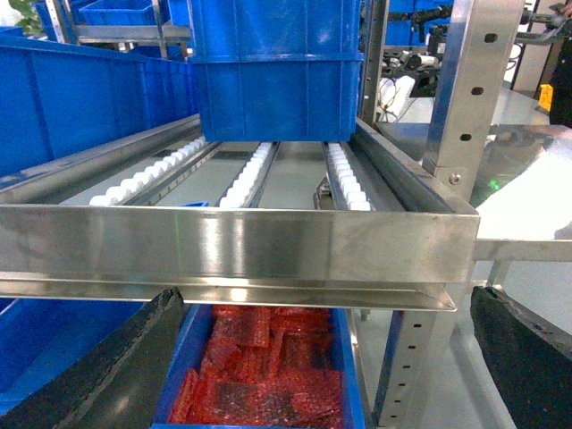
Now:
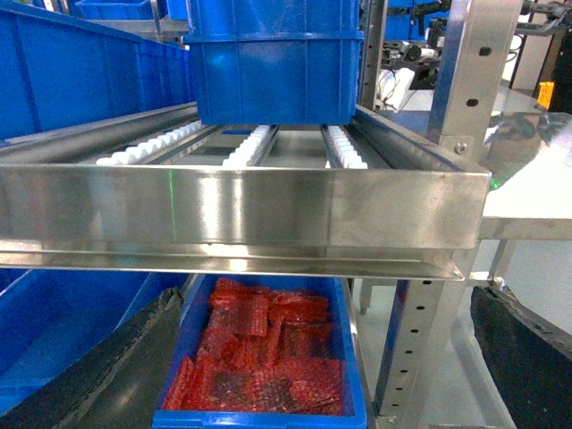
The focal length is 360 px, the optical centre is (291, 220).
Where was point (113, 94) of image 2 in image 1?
[120, 114]
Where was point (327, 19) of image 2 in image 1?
[328, 40]
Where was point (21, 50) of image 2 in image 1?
[34, 82]
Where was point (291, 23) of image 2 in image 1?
[293, 45]
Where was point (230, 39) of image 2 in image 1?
[233, 60]
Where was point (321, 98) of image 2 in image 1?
[322, 116]
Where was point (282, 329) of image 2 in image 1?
[284, 339]
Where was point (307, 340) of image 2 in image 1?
[309, 351]
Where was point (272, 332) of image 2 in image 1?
[274, 342]
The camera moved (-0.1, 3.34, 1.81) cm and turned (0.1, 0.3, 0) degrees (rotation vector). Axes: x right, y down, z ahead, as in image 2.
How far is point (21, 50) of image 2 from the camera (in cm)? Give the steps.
Same point in image 1: (34, 82)
Lens distortion: small
Corrected for the turn = (34, 82) rotated by (-0.1, -0.3, 0) degrees = (31, 82)
Disparity in y = 82 - 50 = 32 px
Pixels from centre = 82 - 220 = -138 px
Depth = (focal length * move down - pixels from centre * move ahead) / disparity = (360 * 3.34 - (-138) * 1.81) / 32 = (1202.4 - (-249.78)) / 32 = 1452.18 / 32 = 45.4 cm
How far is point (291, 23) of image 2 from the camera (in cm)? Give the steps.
Same point in image 1: (293, 45)
Lens distortion: small
Corrected for the turn = (293, 45) rotated by (-0.1, -0.3, 0) degrees = (291, 46)
Disparity in y = 46 - 23 = 23 px
Pixels from centre = 46 - 220 = -174 px
Depth = (focal length * move down - pixels from centre * move ahead) / disparity = (360 * 3.34 - (-174) * 1.81) / 23 = (1202.4 - (-314.94)) / 23 = 1517.34 / 23 = 66.0 cm
